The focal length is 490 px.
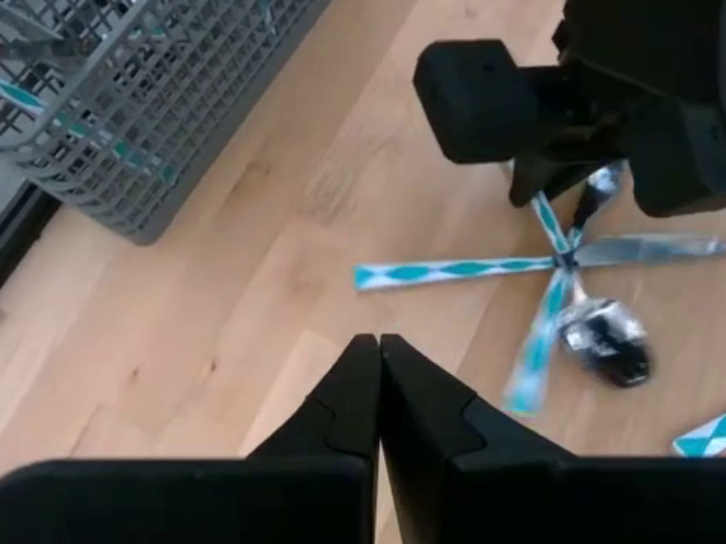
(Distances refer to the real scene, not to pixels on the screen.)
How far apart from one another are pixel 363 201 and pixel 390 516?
0.629 feet

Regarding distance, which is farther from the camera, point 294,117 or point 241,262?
point 294,117

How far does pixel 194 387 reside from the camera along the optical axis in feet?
0.974

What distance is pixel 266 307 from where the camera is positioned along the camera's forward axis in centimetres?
31.0

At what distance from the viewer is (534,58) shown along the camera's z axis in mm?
357

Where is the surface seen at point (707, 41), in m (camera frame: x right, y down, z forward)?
(0.088, -0.059, 0.131)

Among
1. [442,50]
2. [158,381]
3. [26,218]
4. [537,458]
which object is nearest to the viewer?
[537,458]

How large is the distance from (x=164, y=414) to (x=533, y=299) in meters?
0.235

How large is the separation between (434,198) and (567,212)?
8.4 centimetres

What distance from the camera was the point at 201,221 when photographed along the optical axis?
1.093ft

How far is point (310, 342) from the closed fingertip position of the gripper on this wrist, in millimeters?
196

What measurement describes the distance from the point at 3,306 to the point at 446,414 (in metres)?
0.365

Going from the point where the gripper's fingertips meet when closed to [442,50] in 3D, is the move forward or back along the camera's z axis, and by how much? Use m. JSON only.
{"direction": "forward", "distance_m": 0.121}

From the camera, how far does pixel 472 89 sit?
8.64 inches

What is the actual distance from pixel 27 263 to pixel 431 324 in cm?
28.4

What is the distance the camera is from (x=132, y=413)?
0.294 m

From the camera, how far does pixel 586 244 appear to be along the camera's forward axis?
1.003ft

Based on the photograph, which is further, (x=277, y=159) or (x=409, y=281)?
(x=277, y=159)

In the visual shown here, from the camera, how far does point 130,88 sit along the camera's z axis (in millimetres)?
247

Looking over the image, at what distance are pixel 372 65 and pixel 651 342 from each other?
0.261 m

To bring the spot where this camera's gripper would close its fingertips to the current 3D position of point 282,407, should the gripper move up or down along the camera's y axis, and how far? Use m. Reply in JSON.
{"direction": "down", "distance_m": 0.061}

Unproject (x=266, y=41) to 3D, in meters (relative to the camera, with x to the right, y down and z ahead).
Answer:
(-0.067, -0.161, 0.339)

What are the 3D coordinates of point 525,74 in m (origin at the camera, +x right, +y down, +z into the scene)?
(0.077, -0.094, 0.238)

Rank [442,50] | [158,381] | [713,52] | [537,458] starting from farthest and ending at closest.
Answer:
[158,381], [442,50], [713,52], [537,458]

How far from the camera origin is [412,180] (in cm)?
33.2

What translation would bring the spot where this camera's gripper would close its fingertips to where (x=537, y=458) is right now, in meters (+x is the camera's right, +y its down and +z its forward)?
(0.016, 0.001, -0.053)

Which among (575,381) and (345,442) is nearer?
(345,442)
